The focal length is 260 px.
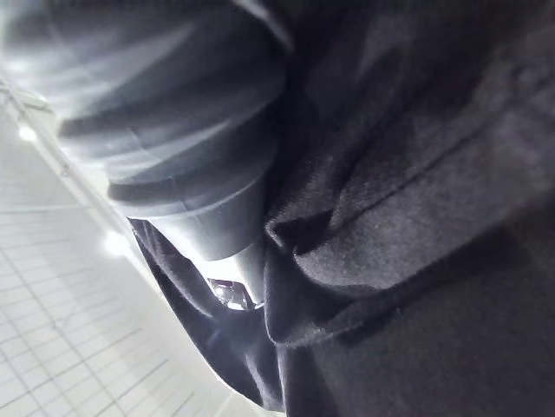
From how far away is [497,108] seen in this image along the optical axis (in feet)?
0.153

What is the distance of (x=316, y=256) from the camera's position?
6.6 centimetres

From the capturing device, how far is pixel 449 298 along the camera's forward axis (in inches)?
2.25

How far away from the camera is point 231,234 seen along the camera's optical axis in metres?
0.066

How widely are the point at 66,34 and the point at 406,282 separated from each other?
0.079 m

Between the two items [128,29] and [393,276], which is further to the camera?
[393,276]

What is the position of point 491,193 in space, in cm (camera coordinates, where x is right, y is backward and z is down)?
(4.3, -5.1, -0.5)

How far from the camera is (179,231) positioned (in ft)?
0.210

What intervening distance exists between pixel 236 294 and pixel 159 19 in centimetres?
7.7

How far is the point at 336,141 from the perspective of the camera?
0.204 feet

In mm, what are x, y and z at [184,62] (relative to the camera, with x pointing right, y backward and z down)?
(-16, -46, -27)

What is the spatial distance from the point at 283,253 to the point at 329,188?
23 mm

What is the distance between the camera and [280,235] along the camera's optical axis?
0.072 m

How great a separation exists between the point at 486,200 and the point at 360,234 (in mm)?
25

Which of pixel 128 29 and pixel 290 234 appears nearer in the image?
pixel 128 29

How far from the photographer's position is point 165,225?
63mm

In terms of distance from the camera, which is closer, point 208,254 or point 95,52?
point 95,52

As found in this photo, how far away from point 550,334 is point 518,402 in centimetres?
1.3

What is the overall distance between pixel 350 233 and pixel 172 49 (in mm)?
51

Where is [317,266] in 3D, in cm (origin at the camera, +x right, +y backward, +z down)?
(1.2, -6.8, 1.2)

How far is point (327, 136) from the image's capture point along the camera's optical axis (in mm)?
64
